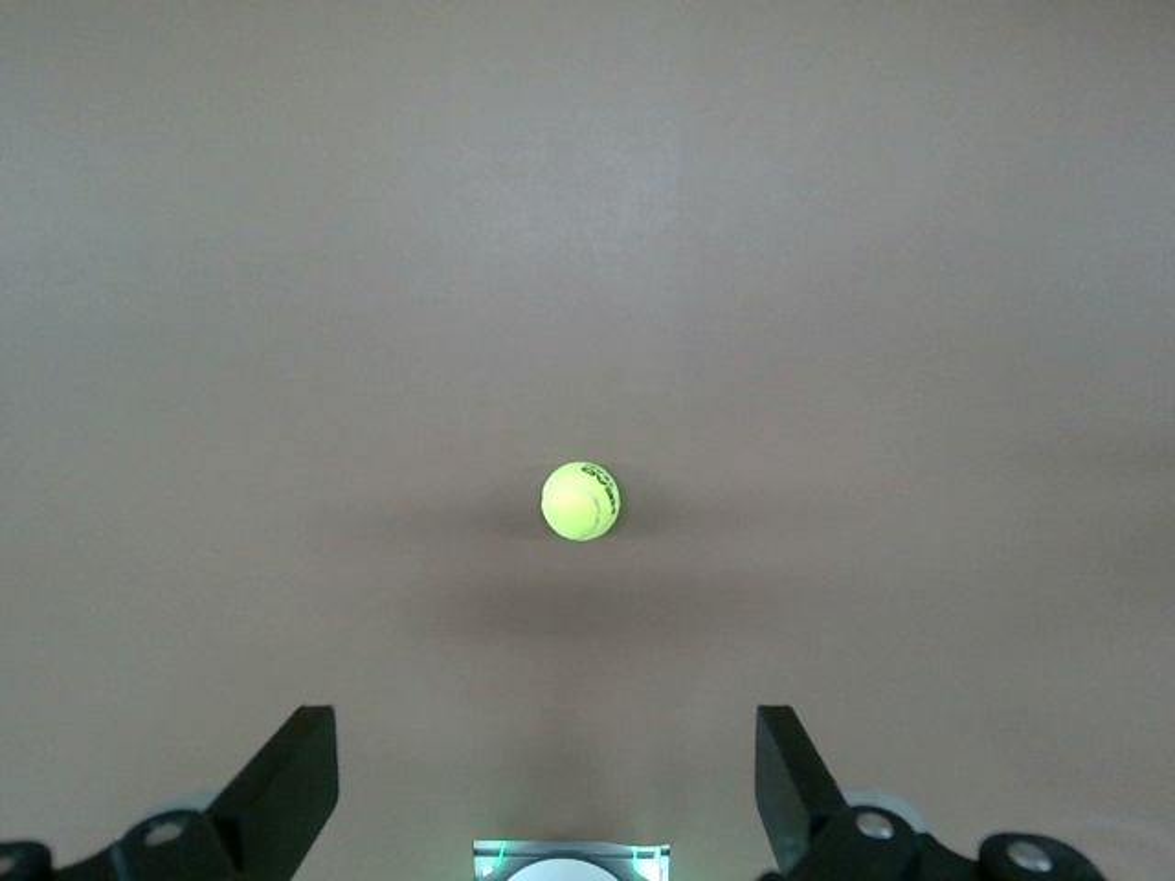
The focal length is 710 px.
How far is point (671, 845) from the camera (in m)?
0.697
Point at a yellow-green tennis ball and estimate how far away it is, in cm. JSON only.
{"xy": [581, 498], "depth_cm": 58.1}
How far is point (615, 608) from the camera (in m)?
0.654
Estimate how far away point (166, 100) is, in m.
0.583
